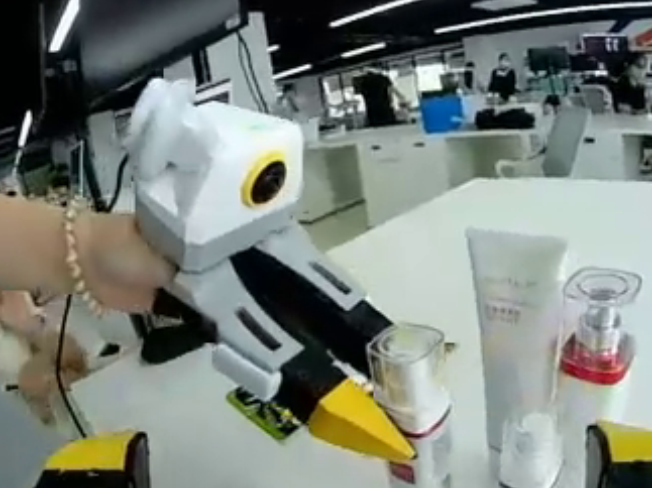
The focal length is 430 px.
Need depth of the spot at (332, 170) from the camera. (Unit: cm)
409.2 cm
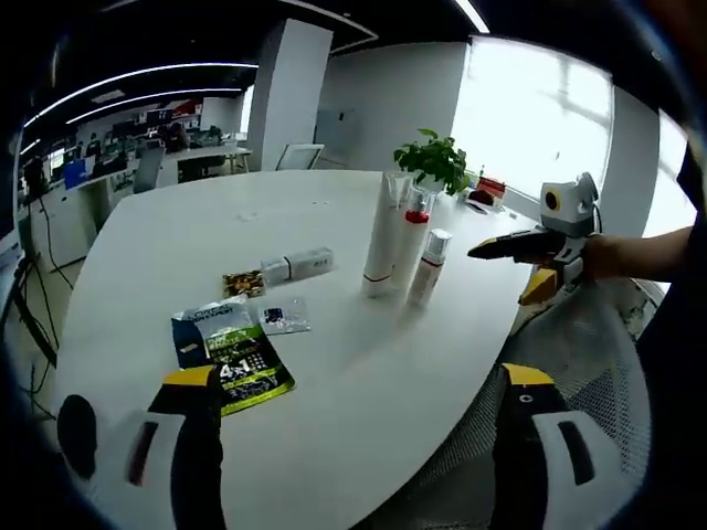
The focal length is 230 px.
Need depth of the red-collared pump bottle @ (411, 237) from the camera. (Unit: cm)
33.4 cm
